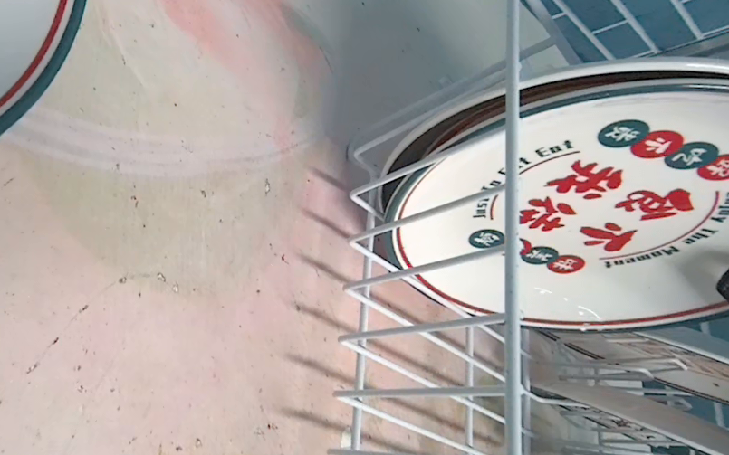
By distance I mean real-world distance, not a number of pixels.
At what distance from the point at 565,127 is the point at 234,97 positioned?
154 mm

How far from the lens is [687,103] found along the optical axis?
31.5 centimetres

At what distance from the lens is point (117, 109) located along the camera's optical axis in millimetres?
252

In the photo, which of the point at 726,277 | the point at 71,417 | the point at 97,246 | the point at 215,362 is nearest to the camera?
the point at 71,417

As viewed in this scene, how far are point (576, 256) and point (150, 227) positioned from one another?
0.260 metres

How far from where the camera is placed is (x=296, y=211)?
34.7 cm

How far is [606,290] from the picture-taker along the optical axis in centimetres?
44.3

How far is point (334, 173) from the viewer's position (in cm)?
38.3

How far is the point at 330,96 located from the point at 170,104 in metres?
0.133

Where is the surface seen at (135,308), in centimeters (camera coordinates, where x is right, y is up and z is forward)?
(-9.6, -3.3, 24.4)

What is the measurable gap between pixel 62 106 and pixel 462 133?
0.614ft

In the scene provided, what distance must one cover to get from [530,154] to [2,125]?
0.817ft

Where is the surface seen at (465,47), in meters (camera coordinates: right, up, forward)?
(0.074, 0.140, 0.566)

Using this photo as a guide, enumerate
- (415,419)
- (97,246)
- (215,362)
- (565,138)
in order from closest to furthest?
(97,246)
(215,362)
(565,138)
(415,419)

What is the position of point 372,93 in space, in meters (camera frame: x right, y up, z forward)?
(0.001, 0.083, 0.434)

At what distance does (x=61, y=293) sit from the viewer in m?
0.215

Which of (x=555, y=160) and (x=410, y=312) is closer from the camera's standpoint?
(x=555, y=160)

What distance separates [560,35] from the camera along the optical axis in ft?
2.498

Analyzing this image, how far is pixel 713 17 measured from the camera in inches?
33.37

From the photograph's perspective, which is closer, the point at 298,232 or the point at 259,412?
the point at 259,412

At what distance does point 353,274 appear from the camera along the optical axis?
15.08 inches

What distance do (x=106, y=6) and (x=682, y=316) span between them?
382 mm

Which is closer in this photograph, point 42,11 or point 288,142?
point 42,11
